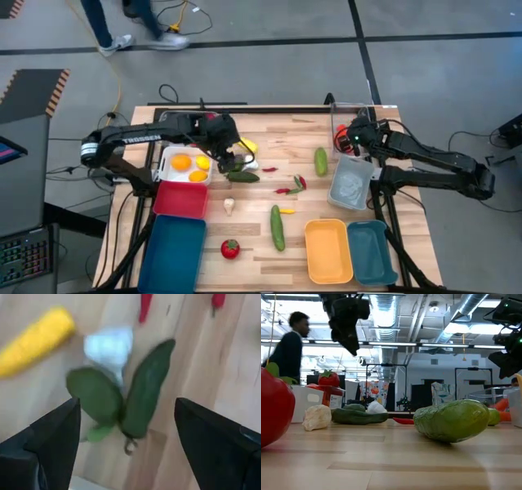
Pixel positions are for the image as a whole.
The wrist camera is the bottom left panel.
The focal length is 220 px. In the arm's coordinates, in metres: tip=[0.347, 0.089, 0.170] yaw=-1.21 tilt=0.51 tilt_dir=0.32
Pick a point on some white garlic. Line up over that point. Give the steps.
White garlic: pixel (109, 348)
Spot straight below the gripper: (114, 408)
Error right in the image: about -0.005 m
Error up in the image: about 0.062 m
Image right, in the arm's axes = (cos(yaw), sin(yaw)) = (cos(-1.21), sin(-1.21)) = (0.353, -0.936)
Image up, in the arm's axes = (-sin(yaw), cos(yaw)) = (0.936, 0.353)
Move = error right * image right + error up * image up = -0.005 * (0.353, -0.936) + 0.062 * (0.936, 0.353) = (0.056, 0.027) m
Goal = tip + move = (0.347, 0.089) + (0.056, 0.027) = (0.403, 0.116) m
Length of the move = sqrt(0.056^2 + 0.027^2) = 0.062 m
Already lined up (within 0.02 m)? 0.062 >= 0.02, so no
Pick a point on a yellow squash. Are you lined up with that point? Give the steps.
Yellow squash: pixel (31, 343)
Spot straight below the gripper: (114, 408)
Error right in the image: about -0.094 m
Error up in the image: about 0.073 m
Image right, in the arm's axes = (cos(yaw), sin(yaw)) = (cos(-1.21), sin(-1.21)) = (0.353, -0.936)
Image up, in the arm's axes = (-sin(yaw), cos(yaw)) = (0.936, 0.353)
Move = error right * image right + error up * image up = -0.094 * (0.353, -0.936) + 0.073 * (0.936, 0.353) = (0.035, 0.114) m
Goal = tip + move = (0.347, 0.089) + (0.035, 0.114) = (0.382, 0.203) m
Length of the move = sqrt(0.035^2 + 0.114^2) = 0.119 m
Lined up (within 0.02 m)? 0.119 >= 0.02, so no
